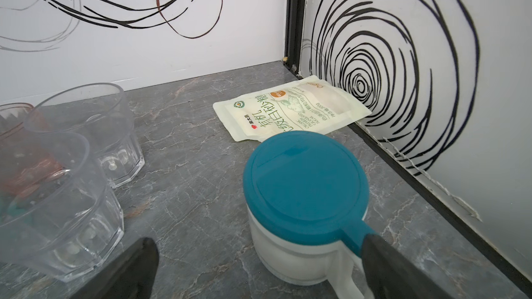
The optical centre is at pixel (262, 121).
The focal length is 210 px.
Give the jar lid's location relative to the fingertip point as (x, y, z) in millimeters; axes follow the camera with x right, y down, z forward. (32, -16, 49)
With x right, y down, z forward as the camera axes, give the position of the pouch relative to the gripper's fingertips in millimeters. (50, -70, 238)
